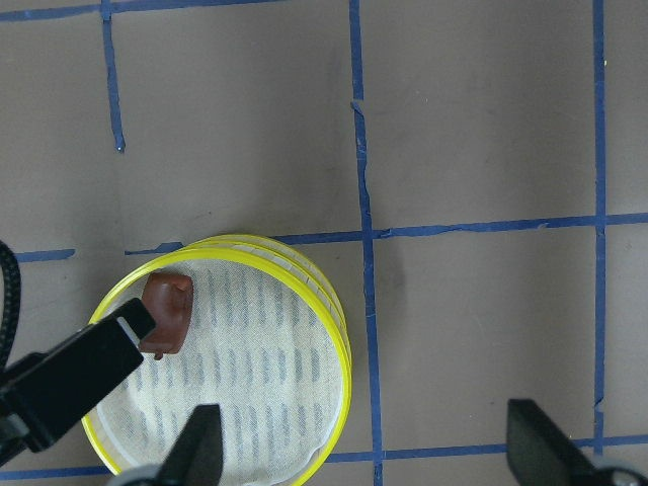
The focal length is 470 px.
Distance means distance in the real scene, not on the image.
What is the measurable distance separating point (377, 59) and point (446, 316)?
0.267 m

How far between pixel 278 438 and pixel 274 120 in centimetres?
30.0

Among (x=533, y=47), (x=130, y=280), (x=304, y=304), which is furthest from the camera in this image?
(x=533, y=47)

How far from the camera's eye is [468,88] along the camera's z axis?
0.461 metres

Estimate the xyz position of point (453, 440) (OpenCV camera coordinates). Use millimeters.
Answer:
(135, 211, 502)

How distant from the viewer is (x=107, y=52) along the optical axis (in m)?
0.461

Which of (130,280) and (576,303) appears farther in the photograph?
(576,303)

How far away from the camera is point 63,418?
0.852 ft

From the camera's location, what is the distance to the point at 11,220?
0.480 metres

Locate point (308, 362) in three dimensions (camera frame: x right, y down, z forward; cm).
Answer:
(-1.5, 10.4, 40.8)

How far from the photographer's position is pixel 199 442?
0.122m

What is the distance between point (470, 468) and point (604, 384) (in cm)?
16.7

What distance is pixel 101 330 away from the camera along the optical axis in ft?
1.003

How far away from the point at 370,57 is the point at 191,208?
231 mm

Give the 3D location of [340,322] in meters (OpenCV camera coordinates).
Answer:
(0.013, 0.072, 0.427)

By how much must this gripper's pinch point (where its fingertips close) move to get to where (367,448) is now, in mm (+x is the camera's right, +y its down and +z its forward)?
(32, 161, 343)

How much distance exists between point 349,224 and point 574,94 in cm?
25.4

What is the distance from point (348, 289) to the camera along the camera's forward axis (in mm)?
485

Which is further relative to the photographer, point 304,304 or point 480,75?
point 480,75

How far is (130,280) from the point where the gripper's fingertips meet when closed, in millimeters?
259

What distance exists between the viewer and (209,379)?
0.418 m

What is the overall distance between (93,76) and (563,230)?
49.3cm

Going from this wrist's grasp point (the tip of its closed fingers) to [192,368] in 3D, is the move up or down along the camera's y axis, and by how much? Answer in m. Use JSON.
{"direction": "down", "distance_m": 0.052}

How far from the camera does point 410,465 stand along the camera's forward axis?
1.656ft

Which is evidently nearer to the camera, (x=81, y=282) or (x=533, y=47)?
(x=533, y=47)

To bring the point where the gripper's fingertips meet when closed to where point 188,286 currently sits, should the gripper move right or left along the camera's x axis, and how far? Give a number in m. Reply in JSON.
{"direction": "left", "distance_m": 0.125}

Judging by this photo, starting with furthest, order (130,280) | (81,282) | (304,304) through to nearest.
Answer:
(81,282) → (304,304) → (130,280)
